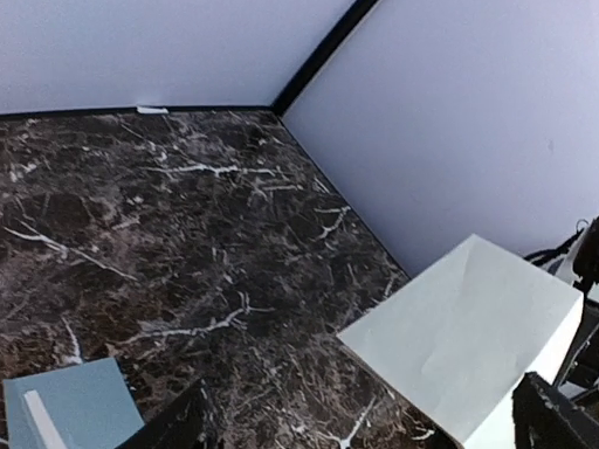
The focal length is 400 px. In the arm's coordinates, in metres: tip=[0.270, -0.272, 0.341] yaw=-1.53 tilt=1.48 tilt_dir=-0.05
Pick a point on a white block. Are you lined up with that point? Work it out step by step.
White block: pixel (483, 318)
Where the gripper would land if it went straight down: below the picture
Offset right in the picture ~ 0.102 m
Offset up in the picture ~ 0.093 m
Picture right, in the arm's axes = (cos(yaw), sin(yaw)) = (cos(-1.53), sin(-1.53)) = (0.041, -0.999)
Picture up, in the arm's axes = (-sin(yaw), cos(yaw)) = (0.999, 0.041)
Move = offset right * picture right + offset up * picture up = 0.102 * (0.041, -0.999) + 0.093 * (0.999, 0.041) = (0.097, -0.098) m
New position = tip + move = (0.270, -0.272) + (0.097, -0.098) = (0.367, -0.370) m
Length of the move = sqrt(0.097**2 + (-0.098)**2) = 0.138 m
Lined up (within 0.02 m)? 0.138 >= 0.02, so no
